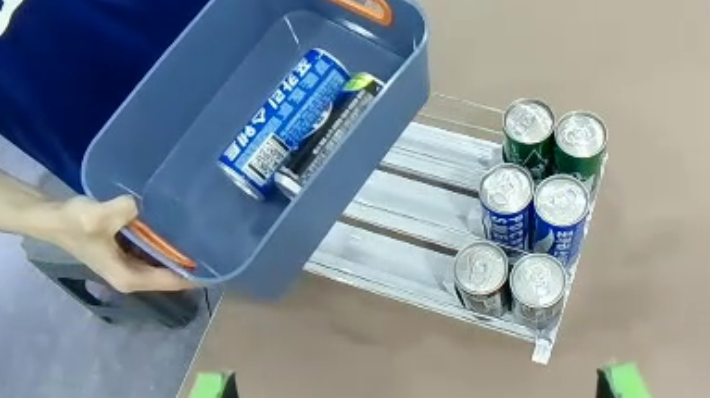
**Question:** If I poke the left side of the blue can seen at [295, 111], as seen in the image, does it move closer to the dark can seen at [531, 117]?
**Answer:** yes

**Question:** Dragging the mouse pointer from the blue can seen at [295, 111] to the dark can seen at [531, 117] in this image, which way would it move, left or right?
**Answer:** right

